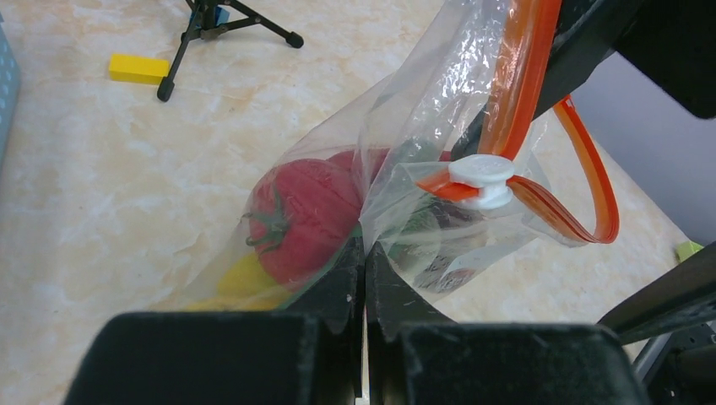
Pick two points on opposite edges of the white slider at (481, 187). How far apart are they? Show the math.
Actual size ≈ 1.4 cm
Edge pixels: (481, 154), (481, 209)
Size in pixels = 209 − 154 = 55 px
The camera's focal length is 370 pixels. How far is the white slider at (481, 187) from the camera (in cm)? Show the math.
Distance = focal length × actual size ÷ size in pixels = 370 × 1.4 ÷ 55 = 9.4 cm
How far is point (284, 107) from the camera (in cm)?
41.1
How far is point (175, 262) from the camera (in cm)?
28.4
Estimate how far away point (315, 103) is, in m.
0.43
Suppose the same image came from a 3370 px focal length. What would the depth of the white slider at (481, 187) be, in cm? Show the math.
Distance = focal length × actual size ÷ size in pixels = 3370 × 1.4 ÷ 55 = 85.8 cm
